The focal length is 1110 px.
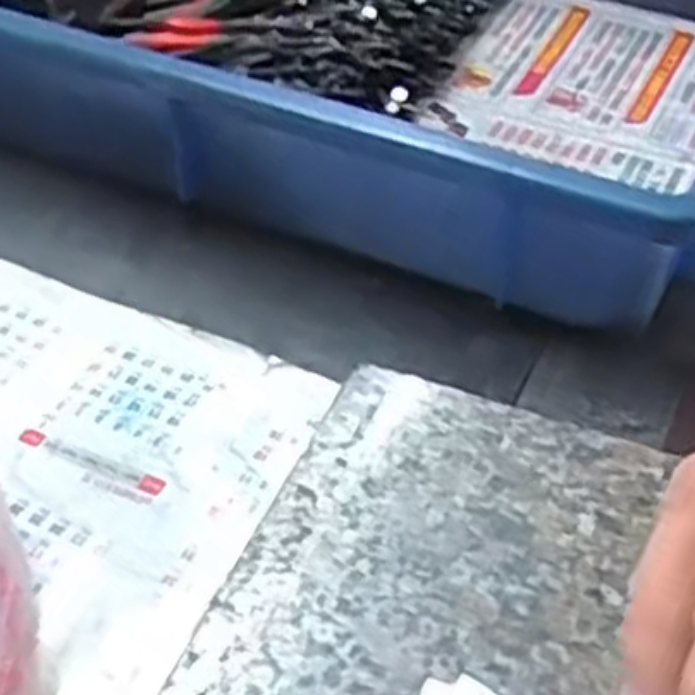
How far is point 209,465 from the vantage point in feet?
1.296

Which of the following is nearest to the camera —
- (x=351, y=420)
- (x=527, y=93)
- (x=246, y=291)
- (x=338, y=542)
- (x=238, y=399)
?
(x=338, y=542)

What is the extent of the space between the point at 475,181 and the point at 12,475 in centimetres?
19.5

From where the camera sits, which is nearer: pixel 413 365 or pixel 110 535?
pixel 110 535

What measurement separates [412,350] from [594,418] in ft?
0.247

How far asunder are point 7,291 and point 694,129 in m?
0.331

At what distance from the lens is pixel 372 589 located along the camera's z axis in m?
0.328

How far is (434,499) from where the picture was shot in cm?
35.3

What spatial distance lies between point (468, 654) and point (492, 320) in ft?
0.538

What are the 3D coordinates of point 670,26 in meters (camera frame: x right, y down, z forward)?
(0.174, -0.172, 0.607)

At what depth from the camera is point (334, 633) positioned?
1.042 ft

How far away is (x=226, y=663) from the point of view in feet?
1.023

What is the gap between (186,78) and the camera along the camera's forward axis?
43.6cm

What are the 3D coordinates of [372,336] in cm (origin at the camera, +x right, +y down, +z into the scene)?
(1.0, -0.4, 44.8)

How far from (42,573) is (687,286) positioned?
27.9 centimetres

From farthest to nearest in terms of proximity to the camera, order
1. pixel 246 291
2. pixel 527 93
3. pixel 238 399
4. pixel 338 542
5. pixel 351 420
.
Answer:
pixel 527 93 > pixel 246 291 > pixel 238 399 > pixel 351 420 > pixel 338 542

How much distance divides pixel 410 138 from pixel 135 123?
0.129 metres

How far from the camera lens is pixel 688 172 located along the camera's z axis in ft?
1.694

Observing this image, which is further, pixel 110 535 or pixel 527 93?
pixel 527 93

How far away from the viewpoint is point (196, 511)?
37.9 cm

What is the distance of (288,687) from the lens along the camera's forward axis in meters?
0.306

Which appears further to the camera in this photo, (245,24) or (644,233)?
(245,24)

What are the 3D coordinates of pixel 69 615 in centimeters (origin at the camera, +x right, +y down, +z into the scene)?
(-8.9, 8.6, 35.0)
